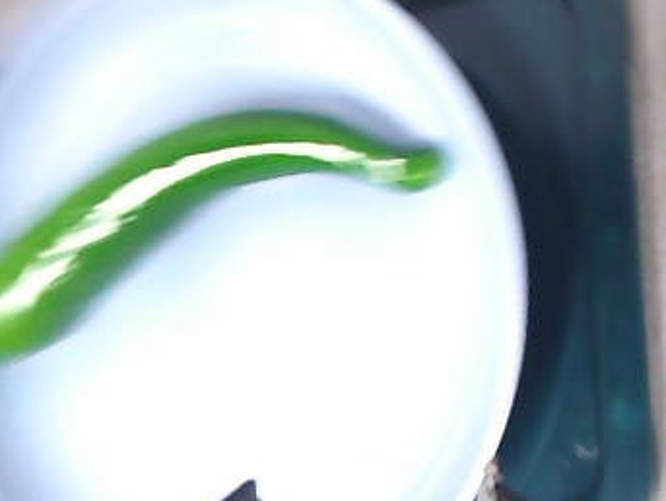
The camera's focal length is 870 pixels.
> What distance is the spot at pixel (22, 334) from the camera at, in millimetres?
273 mm
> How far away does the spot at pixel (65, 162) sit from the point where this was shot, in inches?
10.8 in
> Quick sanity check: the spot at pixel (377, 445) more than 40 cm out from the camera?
No
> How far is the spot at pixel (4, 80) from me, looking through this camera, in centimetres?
27.0 cm
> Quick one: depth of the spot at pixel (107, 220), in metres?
0.254 m
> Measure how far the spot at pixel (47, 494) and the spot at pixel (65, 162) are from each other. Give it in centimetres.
10.5 cm
